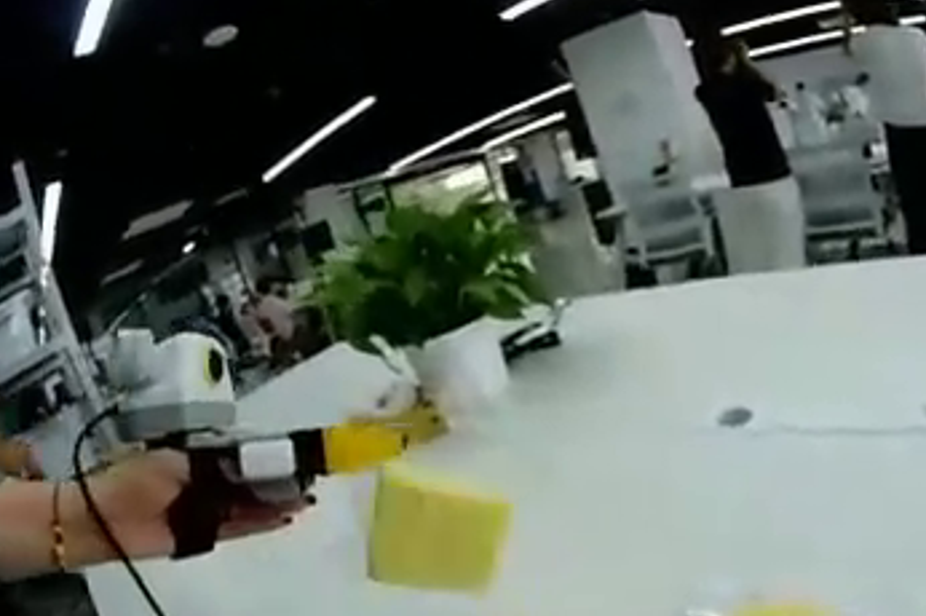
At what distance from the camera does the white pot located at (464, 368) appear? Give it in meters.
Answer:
About 0.851m
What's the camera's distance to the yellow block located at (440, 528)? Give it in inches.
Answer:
About 12.8in
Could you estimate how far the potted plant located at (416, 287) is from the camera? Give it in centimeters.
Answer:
About 73.5cm
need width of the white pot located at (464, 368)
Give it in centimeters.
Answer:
About 12.9cm
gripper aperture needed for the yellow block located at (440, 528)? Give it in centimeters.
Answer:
About 7.7cm
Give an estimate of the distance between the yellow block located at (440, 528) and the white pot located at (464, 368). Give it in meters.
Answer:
About 0.539m
